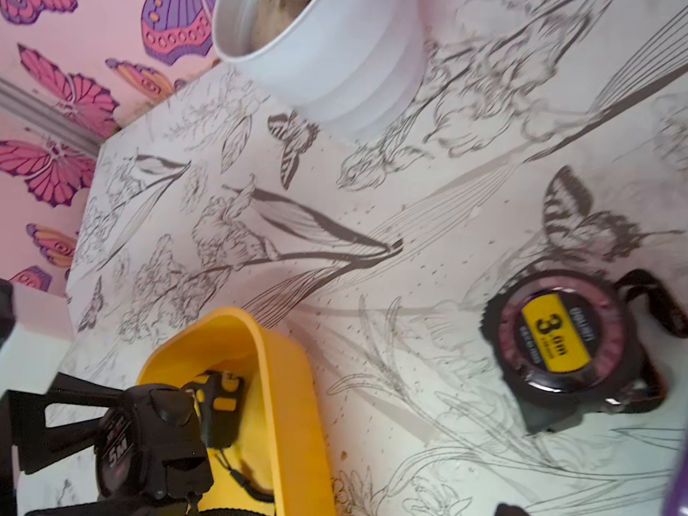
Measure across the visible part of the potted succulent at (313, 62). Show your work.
Physical size ~ 14.0 cm
Edges: (226, 62), (425, 62)
Size in pixels = 425 - 226 = 199 px
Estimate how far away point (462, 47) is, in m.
0.27
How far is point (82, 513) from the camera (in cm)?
16.2
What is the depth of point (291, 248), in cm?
33.6
